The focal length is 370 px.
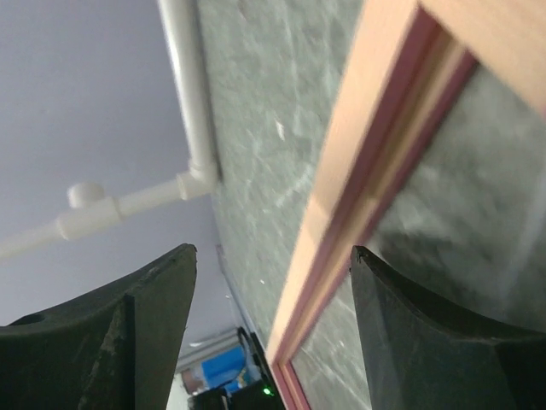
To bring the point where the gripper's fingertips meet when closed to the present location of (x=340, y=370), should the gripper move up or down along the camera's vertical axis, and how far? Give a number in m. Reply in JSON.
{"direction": "down", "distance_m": 0.093}

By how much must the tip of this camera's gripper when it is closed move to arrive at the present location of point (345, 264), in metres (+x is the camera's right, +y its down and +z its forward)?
(0.034, 0.010, 0.025)

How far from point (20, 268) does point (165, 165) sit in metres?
0.281

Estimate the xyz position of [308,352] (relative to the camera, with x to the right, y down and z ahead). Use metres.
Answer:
(0.031, 0.128, 0.322)

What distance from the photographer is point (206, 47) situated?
1.041ft

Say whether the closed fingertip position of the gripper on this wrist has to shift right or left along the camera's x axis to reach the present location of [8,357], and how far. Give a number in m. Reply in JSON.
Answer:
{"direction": "left", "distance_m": 0.035}

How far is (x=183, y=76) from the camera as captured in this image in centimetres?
34.9

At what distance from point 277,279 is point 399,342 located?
26.3 centimetres

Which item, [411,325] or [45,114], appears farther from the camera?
[45,114]

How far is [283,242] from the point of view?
11.14 inches

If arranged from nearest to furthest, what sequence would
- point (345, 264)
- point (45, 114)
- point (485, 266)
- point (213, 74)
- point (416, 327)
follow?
point (416, 327) < point (485, 266) < point (345, 264) < point (213, 74) < point (45, 114)

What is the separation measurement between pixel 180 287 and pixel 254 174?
0.592ft

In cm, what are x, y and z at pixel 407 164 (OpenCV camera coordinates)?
(4.1, -1.2, 11.0)

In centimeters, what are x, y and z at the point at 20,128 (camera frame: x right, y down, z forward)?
(-32.2, -9.7, 47.9)

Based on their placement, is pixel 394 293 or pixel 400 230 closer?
pixel 394 293

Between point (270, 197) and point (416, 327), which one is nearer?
point (416, 327)

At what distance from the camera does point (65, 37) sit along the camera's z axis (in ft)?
1.454

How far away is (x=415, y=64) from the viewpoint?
0.288 feet

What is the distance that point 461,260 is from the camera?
0.104 m

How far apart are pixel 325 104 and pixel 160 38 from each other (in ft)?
1.336

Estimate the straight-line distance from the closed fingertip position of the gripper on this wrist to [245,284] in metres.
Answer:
0.445

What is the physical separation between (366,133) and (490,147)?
0.033 meters

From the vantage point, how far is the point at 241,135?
30.1 cm

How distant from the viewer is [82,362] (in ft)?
0.221

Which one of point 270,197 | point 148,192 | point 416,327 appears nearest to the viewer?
point 416,327

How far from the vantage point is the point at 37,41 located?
43.5 centimetres
